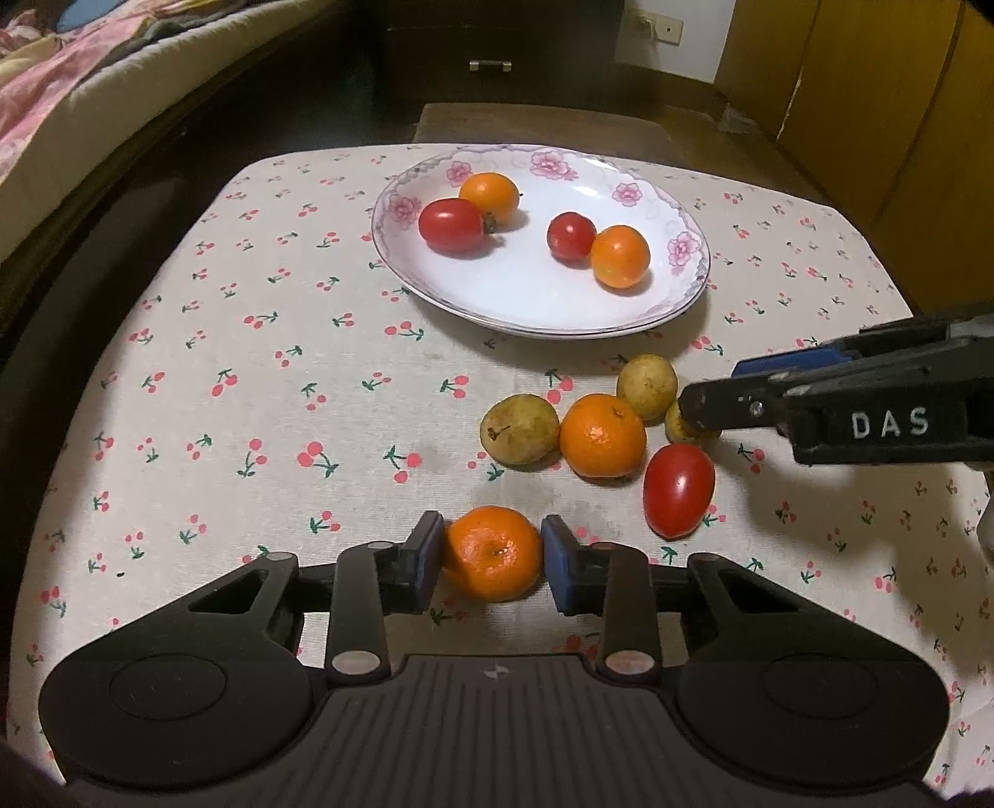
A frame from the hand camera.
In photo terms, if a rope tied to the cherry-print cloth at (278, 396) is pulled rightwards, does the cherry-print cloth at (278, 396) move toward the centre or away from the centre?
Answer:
Toward the centre
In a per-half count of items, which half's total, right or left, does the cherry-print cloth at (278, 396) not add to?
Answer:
Right
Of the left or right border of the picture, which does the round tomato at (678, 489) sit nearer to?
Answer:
Right
